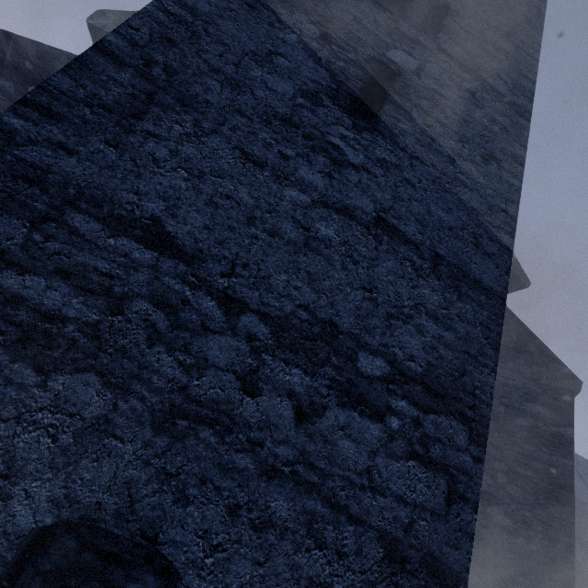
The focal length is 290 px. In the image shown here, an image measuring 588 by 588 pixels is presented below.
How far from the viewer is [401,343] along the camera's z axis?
191 centimetres

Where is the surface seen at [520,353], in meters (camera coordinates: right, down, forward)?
(3.67, 0.96, 4.77)

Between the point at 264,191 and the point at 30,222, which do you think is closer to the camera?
the point at 30,222

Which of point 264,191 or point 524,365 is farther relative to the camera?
point 524,365

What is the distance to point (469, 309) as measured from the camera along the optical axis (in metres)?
2.16

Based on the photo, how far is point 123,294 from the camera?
1510mm

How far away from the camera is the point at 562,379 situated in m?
4.39

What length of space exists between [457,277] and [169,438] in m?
2.17

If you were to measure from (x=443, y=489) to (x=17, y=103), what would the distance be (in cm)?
325

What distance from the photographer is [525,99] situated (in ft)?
10.8

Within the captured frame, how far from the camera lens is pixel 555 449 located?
13.3 ft

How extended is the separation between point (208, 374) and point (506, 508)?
472 centimetres

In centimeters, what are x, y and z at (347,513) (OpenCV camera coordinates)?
(28, 113, 152)

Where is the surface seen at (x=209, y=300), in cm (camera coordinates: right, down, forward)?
(-47, 4, 163)

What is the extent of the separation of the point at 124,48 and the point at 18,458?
2.42 metres

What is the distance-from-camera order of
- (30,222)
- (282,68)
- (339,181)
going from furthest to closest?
(282,68), (339,181), (30,222)

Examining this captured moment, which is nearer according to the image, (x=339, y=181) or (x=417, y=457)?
(x=417, y=457)

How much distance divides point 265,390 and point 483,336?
5.35 feet

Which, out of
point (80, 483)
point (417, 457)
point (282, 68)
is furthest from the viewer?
point (282, 68)

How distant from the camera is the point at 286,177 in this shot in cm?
202

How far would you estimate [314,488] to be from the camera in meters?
1.51

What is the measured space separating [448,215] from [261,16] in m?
2.24

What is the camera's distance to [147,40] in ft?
6.60
